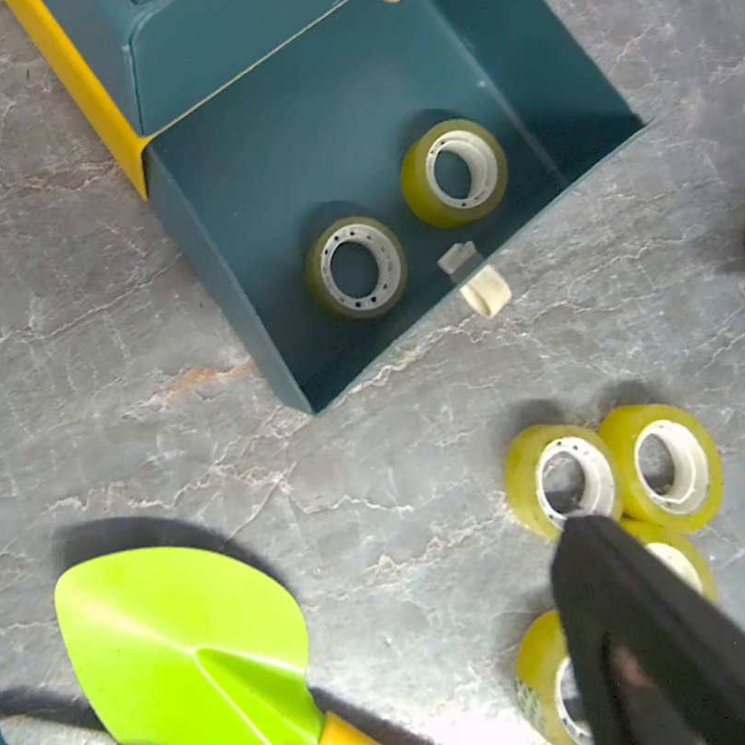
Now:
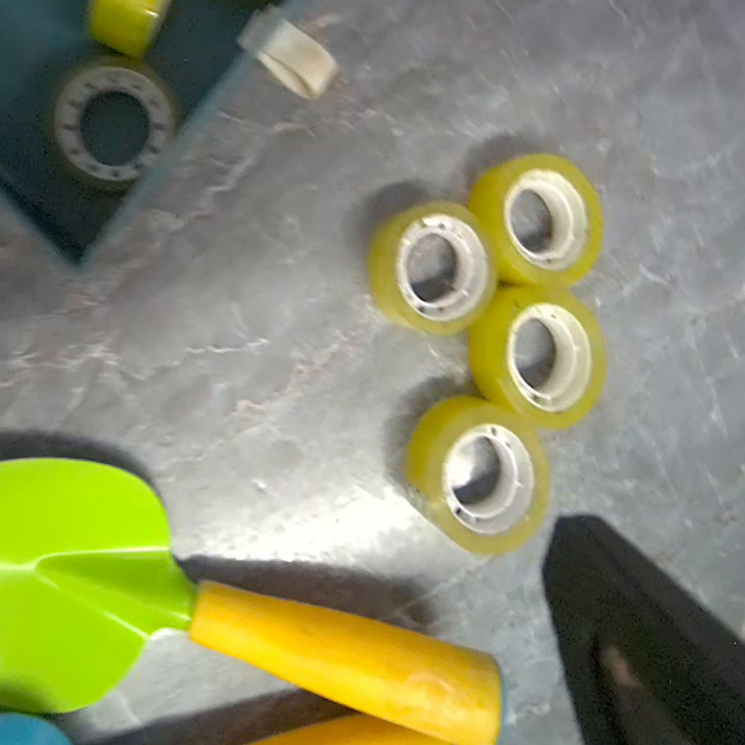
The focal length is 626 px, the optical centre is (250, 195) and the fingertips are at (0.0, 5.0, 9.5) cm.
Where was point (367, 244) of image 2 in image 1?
[508, 447]
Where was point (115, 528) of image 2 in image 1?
[263, 638]
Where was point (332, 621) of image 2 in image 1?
out of view
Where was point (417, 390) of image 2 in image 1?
[536, 593]
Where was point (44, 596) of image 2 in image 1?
[197, 682]
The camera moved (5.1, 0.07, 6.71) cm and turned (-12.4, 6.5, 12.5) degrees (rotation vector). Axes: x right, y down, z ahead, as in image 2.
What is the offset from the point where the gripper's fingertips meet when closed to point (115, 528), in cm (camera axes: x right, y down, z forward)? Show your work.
Match in image 1: (263, 638)
Lens distortion: small
Without the rotation = (263, 638) rotated by (12.4, -6.5, -12.5) degrees = (266, 455)
Disparity in x = 266 - 115 = 151 px
Pixels from centre = 266 - 250 = 16 px
Depth = (focal length × move right - pixels from centre × move ahead) / disparity = (626 × 5.1 - 16 × 6.71) / 151 = (3192.6 - 107.36) / 151 = 3085.24 / 151 = 20.4 cm
Right of the camera ≈ -4.4 cm
Down from the camera ≈ 10.2 cm
Offset = (right, down, depth) - fingertips = (-4.4, 10.2, 20.4) - (0.0, 5.0, 9.5) = (-4.4, 5.2, 10.9) cm
Between the fingers? no
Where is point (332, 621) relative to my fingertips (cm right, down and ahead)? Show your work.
Match in image 1: out of view, so can't triangulate
Estimated depth ≈ 20.4 cm
Right of the camera ≈ 2.7 cm
Down from the camera ≈ 13.0 cm
Offset = (right, down, depth) - fingertips = (2.7, 13.0, 20.4) - (0.0, 5.0, 9.5) = (2.7, 8.0, 10.9) cm
Between the fingers? no
